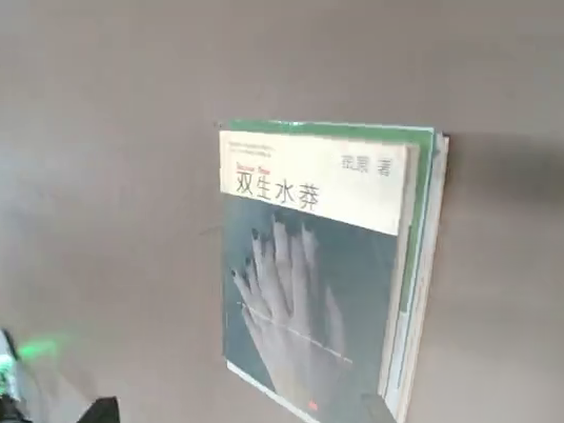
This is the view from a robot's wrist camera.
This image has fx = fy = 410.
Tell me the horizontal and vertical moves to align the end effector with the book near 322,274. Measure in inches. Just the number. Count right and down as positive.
(1.9, -1.0)

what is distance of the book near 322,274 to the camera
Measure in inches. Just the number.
11.2

